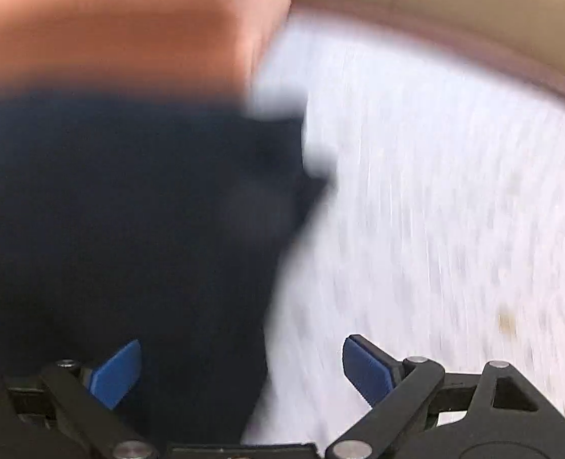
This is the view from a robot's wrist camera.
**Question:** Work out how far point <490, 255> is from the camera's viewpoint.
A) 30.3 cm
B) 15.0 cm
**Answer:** A

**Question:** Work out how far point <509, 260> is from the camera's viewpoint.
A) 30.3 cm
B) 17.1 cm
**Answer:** A

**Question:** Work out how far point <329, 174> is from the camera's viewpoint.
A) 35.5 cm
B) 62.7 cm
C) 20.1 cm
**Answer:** A

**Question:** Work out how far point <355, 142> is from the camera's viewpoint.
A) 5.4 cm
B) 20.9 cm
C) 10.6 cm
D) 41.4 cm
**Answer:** D

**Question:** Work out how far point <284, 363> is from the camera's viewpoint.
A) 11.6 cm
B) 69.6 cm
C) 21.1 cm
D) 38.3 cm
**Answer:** C

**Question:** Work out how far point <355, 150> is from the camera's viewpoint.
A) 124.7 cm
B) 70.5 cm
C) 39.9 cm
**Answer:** C

